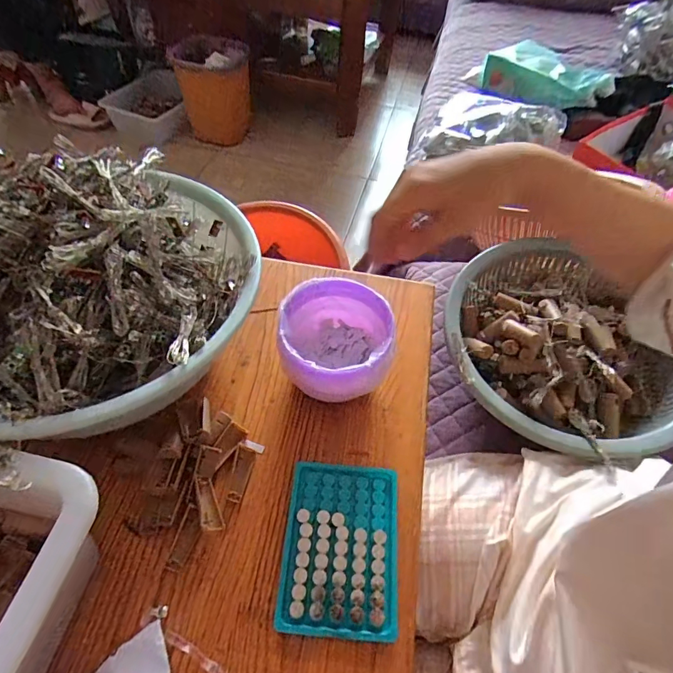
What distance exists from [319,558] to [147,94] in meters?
1.842

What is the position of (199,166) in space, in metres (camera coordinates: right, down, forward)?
(-0.524, -0.648, 1.619)

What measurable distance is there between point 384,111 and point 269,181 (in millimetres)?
828

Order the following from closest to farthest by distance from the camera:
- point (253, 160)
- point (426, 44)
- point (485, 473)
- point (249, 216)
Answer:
point (485, 473)
point (249, 216)
point (253, 160)
point (426, 44)

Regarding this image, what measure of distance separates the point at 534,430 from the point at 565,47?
124.0cm

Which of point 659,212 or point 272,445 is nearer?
point 659,212

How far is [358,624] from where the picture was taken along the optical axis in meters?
0.330

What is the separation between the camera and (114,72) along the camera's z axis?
1573 millimetres

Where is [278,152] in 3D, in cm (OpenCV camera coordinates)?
(-21.7, -68.4, 157.4)

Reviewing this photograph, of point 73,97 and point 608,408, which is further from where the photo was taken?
point 73,97

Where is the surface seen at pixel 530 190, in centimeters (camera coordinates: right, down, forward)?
(14.8, -11.2, 32.4)

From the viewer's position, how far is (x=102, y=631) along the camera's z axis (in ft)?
1.058

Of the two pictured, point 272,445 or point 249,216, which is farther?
point 249,216

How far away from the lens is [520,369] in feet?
1.529

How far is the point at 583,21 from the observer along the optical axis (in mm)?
1289

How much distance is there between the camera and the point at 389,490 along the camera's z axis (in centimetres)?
39.3

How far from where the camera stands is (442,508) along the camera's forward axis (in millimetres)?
402

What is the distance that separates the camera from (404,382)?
1.519 feet

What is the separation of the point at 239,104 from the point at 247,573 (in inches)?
64.75

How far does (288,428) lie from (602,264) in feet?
1.080

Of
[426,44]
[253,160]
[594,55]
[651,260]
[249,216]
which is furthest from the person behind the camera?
[426,44]

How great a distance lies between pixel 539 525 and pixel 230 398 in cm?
31.7

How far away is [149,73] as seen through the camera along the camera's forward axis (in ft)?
5.273
